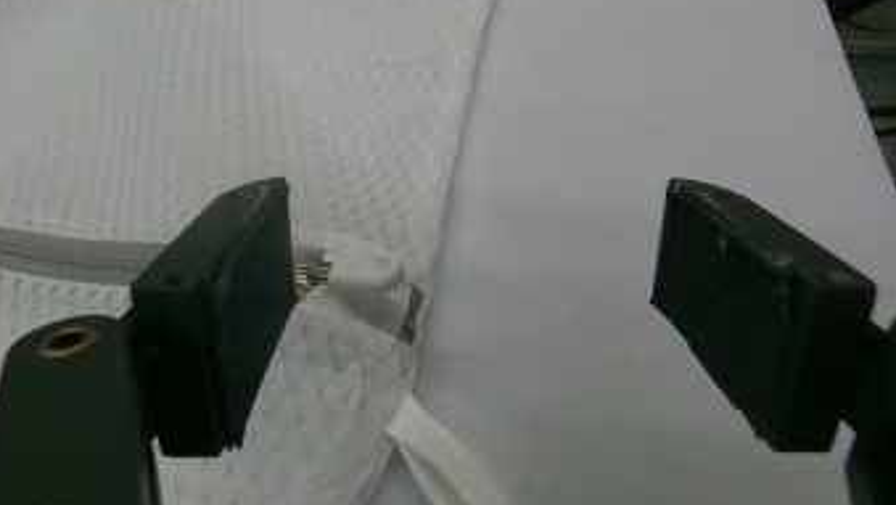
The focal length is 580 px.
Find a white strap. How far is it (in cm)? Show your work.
Position in the image: (445, 464)
Endpoints: (419, 483), (464, 450)
Size in the image = sqrt((464 - 419)^2 + (483 - 450)^2) = 56 px
Actual size ≈ 1.3 cm
Depth = focal length * actual size / size in the image = 580 * 1.3 / 56 = 13.5 cm
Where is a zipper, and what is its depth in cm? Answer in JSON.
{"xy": [3, 247], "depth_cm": 18.9}
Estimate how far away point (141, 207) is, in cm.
19.9
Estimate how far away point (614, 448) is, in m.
0.132
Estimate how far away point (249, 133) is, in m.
0.217
